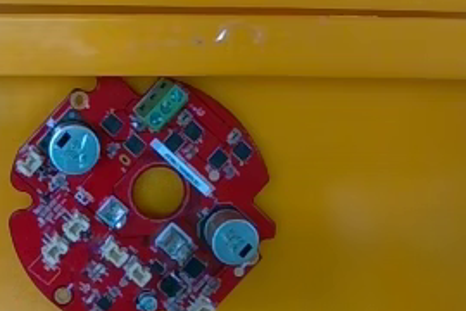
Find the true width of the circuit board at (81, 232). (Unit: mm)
About 91 mm
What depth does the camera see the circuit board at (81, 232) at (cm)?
About 23.7 cm
